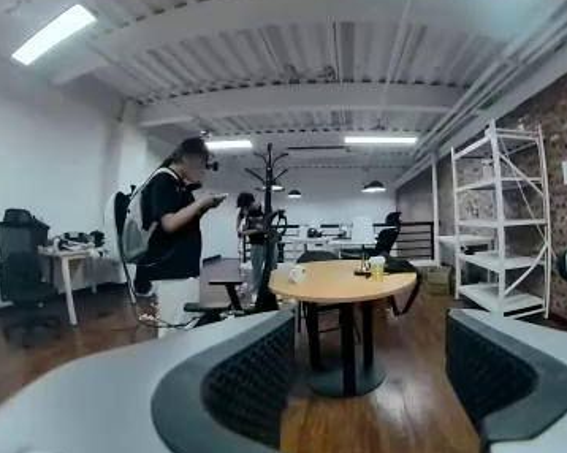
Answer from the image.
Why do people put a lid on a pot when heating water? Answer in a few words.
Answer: To make it boil faster
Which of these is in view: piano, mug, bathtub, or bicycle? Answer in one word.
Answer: Mug
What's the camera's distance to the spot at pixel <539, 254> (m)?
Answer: about 1.35 m
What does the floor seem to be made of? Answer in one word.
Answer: Wood
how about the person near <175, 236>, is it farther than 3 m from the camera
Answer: no
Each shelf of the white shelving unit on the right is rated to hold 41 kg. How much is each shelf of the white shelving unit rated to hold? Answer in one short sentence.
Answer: Each shelf is rated to hold 41 kg.
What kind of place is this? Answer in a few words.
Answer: An open office space
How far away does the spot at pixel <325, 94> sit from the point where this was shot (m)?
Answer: about 2.91 m
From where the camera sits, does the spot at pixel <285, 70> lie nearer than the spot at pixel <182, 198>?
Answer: no
